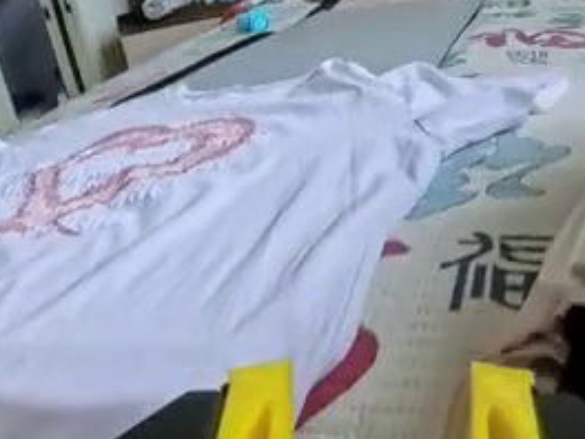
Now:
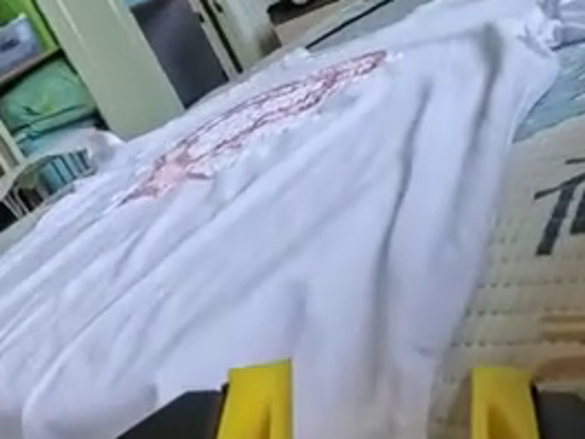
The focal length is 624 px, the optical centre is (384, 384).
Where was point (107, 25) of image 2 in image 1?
out of view
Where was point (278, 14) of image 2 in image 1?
[126, 25]
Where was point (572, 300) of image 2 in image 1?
[481, 341]
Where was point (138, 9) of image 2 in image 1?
out of view
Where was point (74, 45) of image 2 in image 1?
out of view
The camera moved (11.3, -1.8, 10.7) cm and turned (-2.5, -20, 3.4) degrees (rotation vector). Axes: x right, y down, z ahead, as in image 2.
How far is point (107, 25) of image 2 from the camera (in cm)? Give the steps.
In image 1: out of view, so can't triangulate
Depth ≈ 313.2 cm
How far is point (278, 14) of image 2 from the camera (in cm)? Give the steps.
In image 1: (126, 25)
Lens distortion: too large to triangulate
Depth ≈ 267.7 cm
